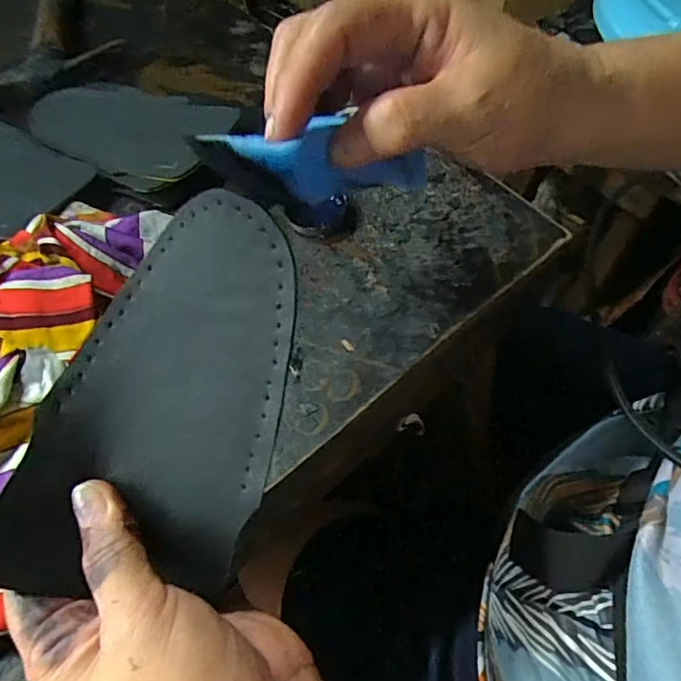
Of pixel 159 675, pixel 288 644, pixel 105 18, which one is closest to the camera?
pixel 159 675

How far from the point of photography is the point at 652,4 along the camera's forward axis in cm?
54.9

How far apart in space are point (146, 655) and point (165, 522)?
0.167 feet

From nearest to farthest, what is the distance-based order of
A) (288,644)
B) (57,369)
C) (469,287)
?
(288,644)
(57,369)
(469,287)

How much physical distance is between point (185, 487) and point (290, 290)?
0.087m

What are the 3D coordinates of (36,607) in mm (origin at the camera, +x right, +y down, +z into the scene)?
(-106, 93, 187)

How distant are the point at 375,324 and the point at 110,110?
277mm

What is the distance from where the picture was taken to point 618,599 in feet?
0.882

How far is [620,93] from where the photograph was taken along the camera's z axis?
0.213m

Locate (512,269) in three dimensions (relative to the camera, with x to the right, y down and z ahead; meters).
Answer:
(0.104, -0.043, 0.323)

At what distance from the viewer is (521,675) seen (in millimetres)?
293

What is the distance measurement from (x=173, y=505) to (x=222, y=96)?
0.339m

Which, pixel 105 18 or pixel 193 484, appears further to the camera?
pixel 105 18

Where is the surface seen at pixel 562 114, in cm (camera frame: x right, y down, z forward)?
(8.5, -8.6, 20.5)

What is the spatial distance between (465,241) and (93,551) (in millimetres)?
258

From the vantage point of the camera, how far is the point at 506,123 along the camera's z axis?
19.5 cm

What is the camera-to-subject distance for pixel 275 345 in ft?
0.633

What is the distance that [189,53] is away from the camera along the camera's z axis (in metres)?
0.460

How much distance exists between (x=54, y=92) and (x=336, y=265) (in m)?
0.279

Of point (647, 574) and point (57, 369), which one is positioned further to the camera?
point (57, 369)

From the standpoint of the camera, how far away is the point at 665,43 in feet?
0.755

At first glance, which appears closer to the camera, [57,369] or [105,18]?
[57,369]

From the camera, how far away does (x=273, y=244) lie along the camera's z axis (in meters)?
0.186
